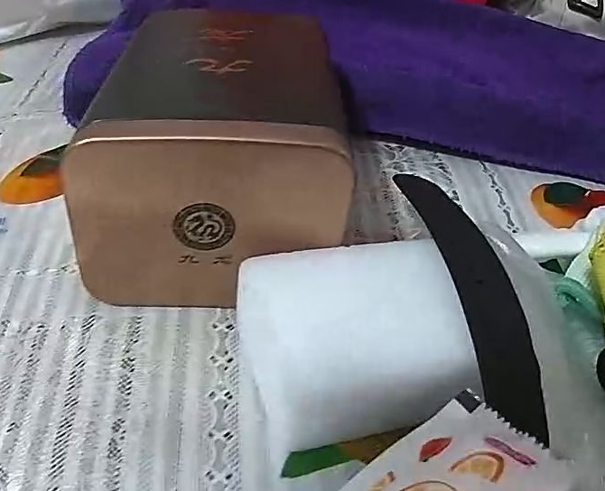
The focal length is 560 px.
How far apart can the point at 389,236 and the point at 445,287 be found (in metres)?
0.078

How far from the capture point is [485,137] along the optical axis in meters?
0.272

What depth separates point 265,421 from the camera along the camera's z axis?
148mm

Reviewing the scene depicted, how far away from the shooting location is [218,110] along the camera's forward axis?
15.3 centimetres

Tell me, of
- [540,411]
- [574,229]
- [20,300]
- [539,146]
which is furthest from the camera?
[539,146]

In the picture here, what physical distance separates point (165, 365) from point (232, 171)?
0.061m

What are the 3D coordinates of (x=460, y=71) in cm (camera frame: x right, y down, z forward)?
(10.6, -12.7, 36.7)

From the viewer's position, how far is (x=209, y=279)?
0.567 feet

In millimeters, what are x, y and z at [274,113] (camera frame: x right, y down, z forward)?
(-8, -38, 154)

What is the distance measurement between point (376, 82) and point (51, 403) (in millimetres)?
199

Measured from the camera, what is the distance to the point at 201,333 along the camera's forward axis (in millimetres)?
172

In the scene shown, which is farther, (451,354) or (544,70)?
(544,70)

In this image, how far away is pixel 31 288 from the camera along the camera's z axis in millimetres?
180

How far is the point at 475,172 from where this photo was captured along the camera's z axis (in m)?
0.268

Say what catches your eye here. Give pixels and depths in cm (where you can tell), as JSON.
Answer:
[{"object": "black strap", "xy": [481, 308], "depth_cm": 14.1}, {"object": "purple towel", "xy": [454, 73]}, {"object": "bronze tin box", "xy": [210, 181], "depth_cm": 15.0}, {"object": "white foam block", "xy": [346, 344], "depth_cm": 13.1}]

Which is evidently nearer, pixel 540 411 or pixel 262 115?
pixel 540 411

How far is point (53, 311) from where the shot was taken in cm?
17.3

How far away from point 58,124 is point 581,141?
27.4 cm
